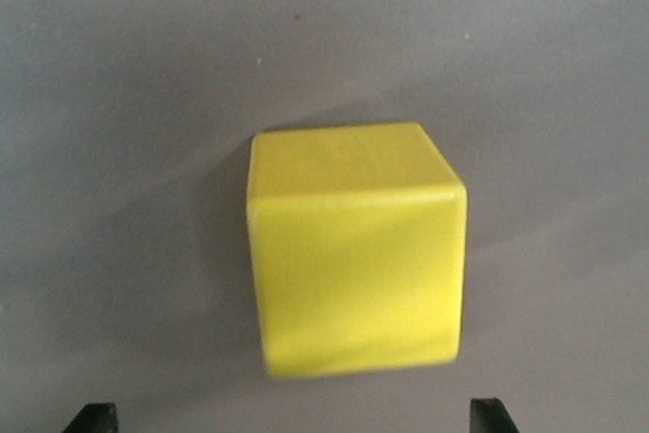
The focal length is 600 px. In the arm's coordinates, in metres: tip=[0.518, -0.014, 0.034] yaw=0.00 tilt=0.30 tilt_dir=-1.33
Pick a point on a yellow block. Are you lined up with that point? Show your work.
Yellow block: pixel (356, 207)
Spot straight below the gripper: (291, 314)
Error right in the picture ~ 0.017 m
Error up in the picture ~ 0.061 m
Picture right, in the arm's axes = (cos(yaw), sin(yaw)) = (cos(0.00), sin(0.00)) = (1.000, 0.000)
Picture up, in the arm's axes = (-sin(yaw), cos(yaw)) = (0.000, 1.000)
Move = error right * picture right + error up * picture up = 0.017 * (1.000, 0.000) + 0.061 * (0.000, 1.000) = (0.017, 0.061) m
Target = tip + move = (0.518, -0.014) + (0.017, 0.061) = (0.535, 0.047) m
Length of the move = sqrt(0.017**2 + 0.061**2) = 0.063 m
Lined up (within 0.02 m)? 0.063 >= 0.02, so no
